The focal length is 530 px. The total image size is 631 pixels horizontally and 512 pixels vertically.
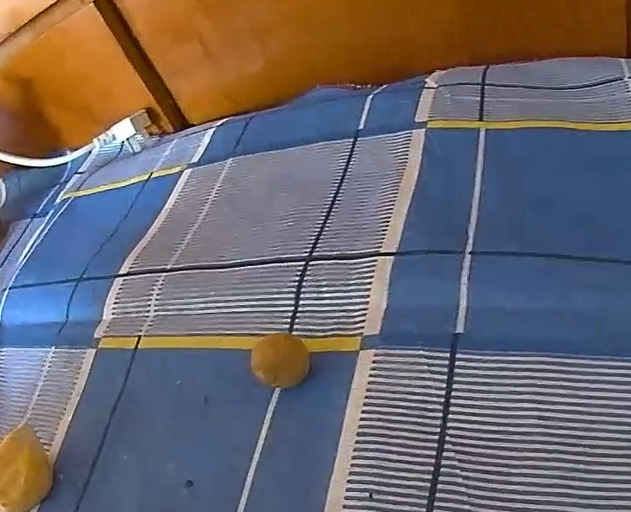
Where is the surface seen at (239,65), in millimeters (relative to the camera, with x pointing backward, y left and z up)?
(-424, 66, 161)

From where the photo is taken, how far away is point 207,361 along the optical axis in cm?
25.3

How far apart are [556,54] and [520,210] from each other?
18.0cm

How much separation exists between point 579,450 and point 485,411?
0.038 metres

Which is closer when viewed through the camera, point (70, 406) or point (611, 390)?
point (611, 390)

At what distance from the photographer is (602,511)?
0.140m

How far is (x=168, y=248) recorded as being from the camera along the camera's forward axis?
0.328 meters

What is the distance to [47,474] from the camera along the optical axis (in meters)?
0.234

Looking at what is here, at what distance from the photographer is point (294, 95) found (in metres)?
0.436

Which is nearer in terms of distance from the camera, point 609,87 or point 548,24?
point 609,87

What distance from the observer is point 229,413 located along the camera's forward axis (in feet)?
0.746

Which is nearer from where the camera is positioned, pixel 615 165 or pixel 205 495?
pixel 205 495

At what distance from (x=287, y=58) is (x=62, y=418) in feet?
1.002

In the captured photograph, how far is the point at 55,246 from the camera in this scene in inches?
15.50

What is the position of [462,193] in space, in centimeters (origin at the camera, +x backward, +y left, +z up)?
(-26.5, -7.3, 3.4)

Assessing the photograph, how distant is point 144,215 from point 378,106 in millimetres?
176

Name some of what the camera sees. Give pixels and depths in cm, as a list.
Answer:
- small tan ball (281, 360): 21.8 cm

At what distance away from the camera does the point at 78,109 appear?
0.485 metres
